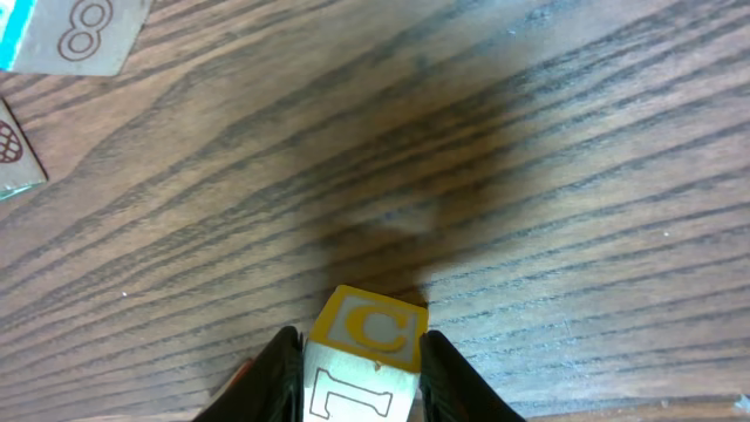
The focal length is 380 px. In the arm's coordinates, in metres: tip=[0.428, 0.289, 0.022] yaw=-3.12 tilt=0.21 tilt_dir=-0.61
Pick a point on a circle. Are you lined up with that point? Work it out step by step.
Circle: pixel (82, 40)
Where the gripper would land: (370, 349)
Error right in the image ≈ -0.077 m
Error up in the image ≈ 0.074 m
Image right, in the arm's axes = (cos(yaw), sin(yaw)) = (cos(-3.12), sin(-3.12)) = (-1.000, -0.022)
Image up, in the arm's axes = (-sin(yaw), cos(yaw)) = (0.022, -1.000)
Move = error right * image right + error up * image up = -0.077 * (-1.000, -0.022) + 0.074 * (0.022, -1.000) = (0.079, -0.072) m
Target = tip + move = (0.428, 0.289) + (0.079, -0.072) = (0.507, 0.217) m
Distance to move = sqrt(0.079^2 + (-0.072)^2) = 0.107 m
Lined up (within 0.02 m)? 0.107 >= 0.02, so no
